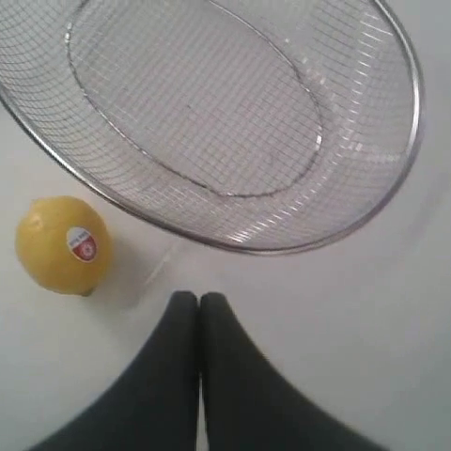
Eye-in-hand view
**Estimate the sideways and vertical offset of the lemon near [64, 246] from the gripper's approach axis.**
It's 75 mm to the left and 44 mm down in the gripper's frame.

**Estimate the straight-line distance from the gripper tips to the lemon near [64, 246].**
Something like 169 mm.

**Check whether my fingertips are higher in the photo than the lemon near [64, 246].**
No.

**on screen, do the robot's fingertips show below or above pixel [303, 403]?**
In the photo, the robot's fingertips are above pixel [303, 403].

